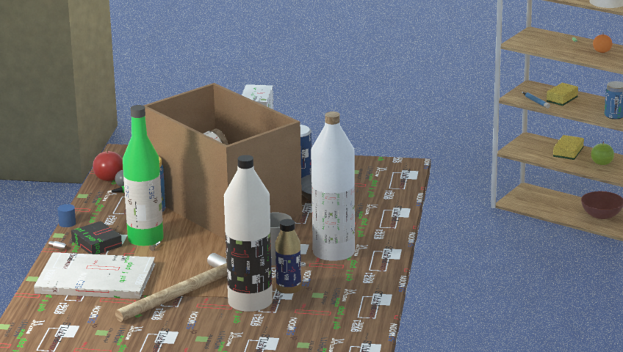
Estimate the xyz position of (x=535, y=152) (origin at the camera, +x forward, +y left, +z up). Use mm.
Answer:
(5706, -732, 75)

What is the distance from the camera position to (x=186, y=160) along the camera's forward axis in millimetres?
3740

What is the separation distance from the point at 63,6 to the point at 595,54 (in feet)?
5.669

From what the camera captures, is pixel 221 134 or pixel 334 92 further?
pixel 334 92

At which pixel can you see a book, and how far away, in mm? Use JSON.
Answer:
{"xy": [95, 275], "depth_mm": 3544}

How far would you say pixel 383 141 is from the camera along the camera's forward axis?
629.3cm

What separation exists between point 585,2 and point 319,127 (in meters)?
1.381

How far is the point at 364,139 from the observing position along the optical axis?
6.308 m

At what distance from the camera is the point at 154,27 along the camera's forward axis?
7.401 metres

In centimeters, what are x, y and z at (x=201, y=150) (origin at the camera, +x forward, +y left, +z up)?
(368.5, 23.1, 5.3)

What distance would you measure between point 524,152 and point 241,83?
149.9cm

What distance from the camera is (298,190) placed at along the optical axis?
3791 mm

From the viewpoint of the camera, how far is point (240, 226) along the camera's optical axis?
335.6cm

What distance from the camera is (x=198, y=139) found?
12.080ft

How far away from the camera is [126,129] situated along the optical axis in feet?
21.075

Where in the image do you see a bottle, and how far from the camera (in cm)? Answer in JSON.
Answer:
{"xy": [247, 240], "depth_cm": 336.7}

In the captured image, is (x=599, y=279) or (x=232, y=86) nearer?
(x=599, y=279)

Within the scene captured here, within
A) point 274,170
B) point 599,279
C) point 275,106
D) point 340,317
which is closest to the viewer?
point 340,317

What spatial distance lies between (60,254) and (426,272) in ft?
6.451
